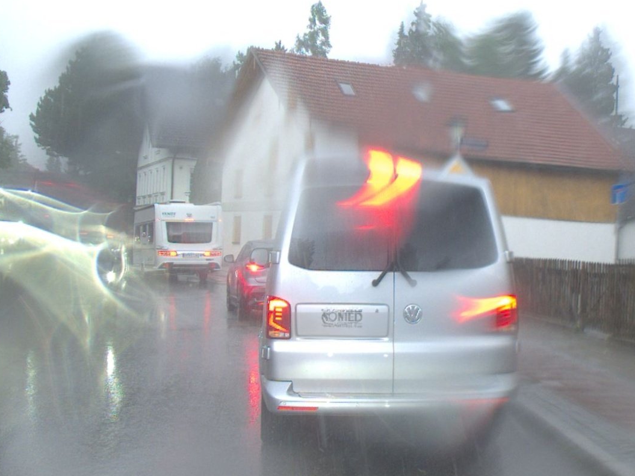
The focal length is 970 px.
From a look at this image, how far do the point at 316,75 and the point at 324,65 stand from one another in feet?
4.98

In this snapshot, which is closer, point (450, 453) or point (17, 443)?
point (450, 453)

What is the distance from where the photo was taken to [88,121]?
3161 inches

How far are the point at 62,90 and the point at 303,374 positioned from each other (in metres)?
79.2

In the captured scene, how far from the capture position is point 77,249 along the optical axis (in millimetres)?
19170

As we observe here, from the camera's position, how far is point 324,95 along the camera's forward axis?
41212 millimetres

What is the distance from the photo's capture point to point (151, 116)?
64.7 metres

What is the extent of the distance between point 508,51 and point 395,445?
1576 cm

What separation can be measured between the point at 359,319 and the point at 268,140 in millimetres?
37797

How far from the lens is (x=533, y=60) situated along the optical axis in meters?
20.8

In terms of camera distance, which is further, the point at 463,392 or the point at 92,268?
the point at 92,268

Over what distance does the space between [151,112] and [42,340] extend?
4748cm

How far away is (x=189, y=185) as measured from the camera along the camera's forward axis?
2496 inches

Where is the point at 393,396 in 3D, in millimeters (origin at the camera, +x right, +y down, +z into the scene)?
(521, 1027, 6596)

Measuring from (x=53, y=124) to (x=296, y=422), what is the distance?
255 feet

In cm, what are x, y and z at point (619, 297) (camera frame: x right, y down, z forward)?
(425, 80, 1339)

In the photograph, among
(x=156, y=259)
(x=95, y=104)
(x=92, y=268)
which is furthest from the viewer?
(x=95, y=104)

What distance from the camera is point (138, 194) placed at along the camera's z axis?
7463 centimetres

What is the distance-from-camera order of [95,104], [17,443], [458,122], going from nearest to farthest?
[17,443] → [458,122] → [95,104]

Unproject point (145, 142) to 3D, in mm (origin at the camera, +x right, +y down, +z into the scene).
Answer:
(-12430, -6646, 72324)

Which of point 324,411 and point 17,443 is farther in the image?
point 17,443

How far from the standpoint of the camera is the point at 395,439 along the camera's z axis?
6523 millimetres

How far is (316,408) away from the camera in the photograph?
656 cm
